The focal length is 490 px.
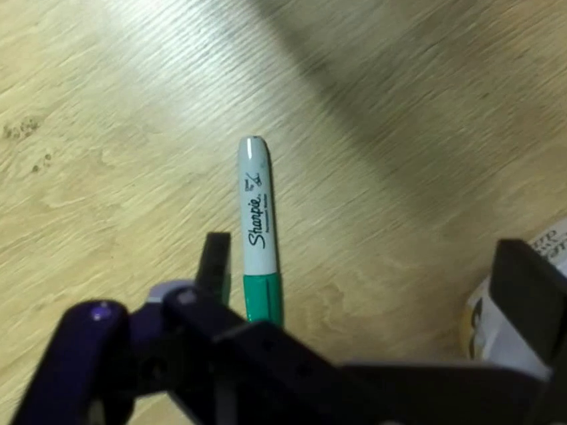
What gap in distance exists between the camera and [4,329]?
0.335m

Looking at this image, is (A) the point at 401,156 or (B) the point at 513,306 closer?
(B) the point at 513,306

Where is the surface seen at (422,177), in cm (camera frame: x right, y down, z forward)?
(8.8, -2.2, 31.5)

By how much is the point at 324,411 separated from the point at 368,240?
251 mm

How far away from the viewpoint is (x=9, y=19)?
1.037 feet

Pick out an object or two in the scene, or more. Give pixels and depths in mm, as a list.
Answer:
- green-capped Sharpie marker (256,213): 311 mm

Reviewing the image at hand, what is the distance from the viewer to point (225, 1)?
31.1cm

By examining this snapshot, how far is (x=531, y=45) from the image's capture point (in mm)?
307

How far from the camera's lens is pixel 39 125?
321 mm

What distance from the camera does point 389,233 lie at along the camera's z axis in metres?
0.319

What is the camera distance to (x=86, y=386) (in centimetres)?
8.5

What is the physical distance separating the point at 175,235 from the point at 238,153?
0.070 metres

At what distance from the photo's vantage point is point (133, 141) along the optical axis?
0.320 meters

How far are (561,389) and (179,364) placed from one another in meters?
0.077

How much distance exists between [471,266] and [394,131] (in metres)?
0.099

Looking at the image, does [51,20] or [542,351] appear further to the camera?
[51,20]

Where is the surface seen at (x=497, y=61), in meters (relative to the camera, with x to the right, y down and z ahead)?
(0.131, -0.093, 0.308)

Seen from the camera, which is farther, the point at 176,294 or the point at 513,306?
the point at 513,306
